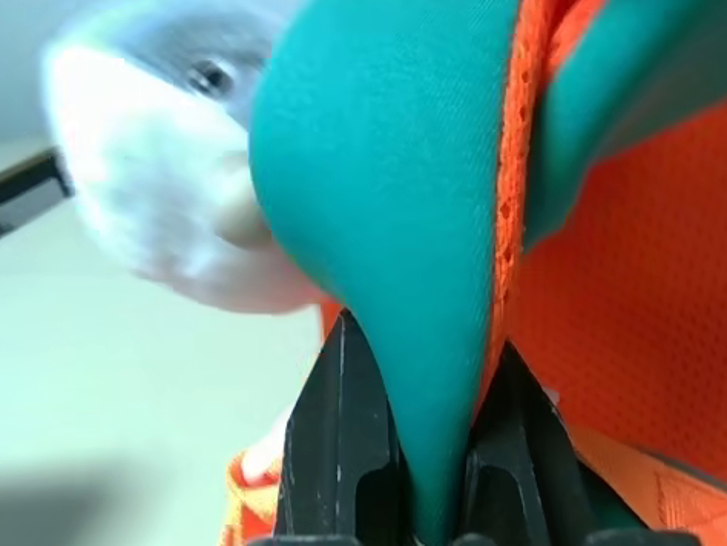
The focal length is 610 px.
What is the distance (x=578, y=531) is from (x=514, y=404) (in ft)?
0.067

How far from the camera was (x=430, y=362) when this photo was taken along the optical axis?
0.255 ft

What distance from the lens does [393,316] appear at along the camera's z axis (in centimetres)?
7.9

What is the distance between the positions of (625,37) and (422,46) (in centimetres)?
2.5

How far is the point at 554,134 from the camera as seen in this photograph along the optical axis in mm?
77

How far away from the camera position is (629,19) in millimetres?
73

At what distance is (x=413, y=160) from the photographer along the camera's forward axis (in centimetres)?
7.4

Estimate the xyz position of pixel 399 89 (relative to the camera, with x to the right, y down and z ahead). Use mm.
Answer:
(4, -22, 74)

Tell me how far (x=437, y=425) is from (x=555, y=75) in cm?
4.7

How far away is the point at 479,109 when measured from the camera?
0.071 meters

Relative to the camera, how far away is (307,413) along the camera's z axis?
8.9cm

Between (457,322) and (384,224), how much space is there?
15 millimetres

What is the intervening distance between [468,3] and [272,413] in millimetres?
337

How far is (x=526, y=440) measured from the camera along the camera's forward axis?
0.080 m

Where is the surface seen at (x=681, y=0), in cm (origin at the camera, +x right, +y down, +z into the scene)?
(3.8, -3.3, 7.2)

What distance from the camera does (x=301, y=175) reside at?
8.0cm

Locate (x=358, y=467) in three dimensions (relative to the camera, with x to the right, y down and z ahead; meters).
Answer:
(-0.001, 0.025, 0.077)
